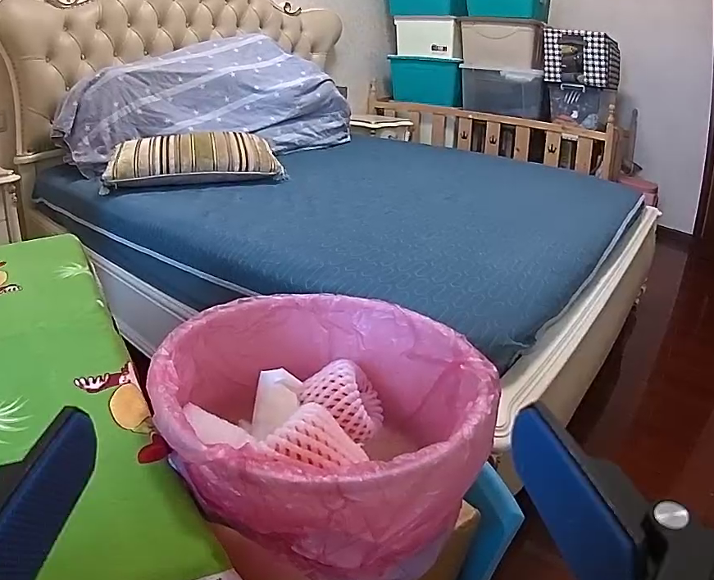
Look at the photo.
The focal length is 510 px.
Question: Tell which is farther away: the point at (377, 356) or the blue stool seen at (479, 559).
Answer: The blue stool seen at (479, 559)

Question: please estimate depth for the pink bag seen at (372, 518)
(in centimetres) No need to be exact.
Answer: Approx. 25 cm

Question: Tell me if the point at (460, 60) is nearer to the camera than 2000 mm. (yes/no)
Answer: No

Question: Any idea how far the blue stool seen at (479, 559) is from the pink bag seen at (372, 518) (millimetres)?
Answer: Approx. 347 mm

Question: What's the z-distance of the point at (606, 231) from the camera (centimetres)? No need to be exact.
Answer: Approx. 127 cm

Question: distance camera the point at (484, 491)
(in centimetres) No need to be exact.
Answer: Approx. 50 cm

